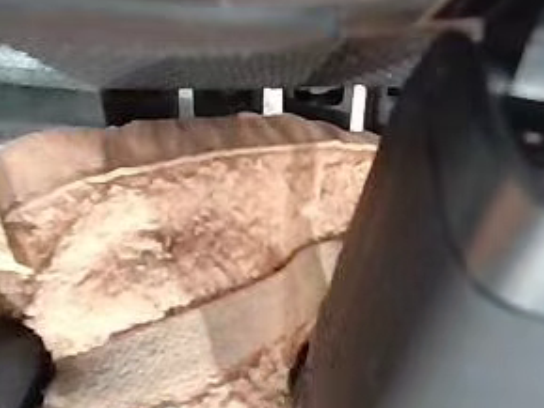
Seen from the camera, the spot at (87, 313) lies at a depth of 9.7 cm.
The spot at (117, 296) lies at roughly 9.7 cm from the camera.
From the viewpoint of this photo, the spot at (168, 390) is 9.5 cm away.
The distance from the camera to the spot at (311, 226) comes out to 10.5 cm.
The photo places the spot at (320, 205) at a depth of 10.6 cm.
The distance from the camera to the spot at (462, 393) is 6.2 cm.
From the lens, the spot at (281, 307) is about 10.0 cm away.
